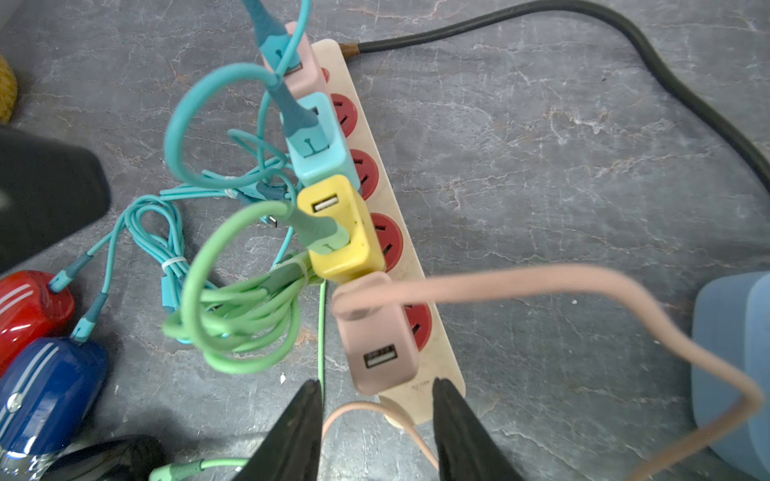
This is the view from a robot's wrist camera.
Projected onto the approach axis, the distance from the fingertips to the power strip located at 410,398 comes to 0.030 m.
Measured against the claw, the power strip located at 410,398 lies right.
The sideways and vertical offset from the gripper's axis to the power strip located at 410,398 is 0.017 m to the right and 0.046 m down.
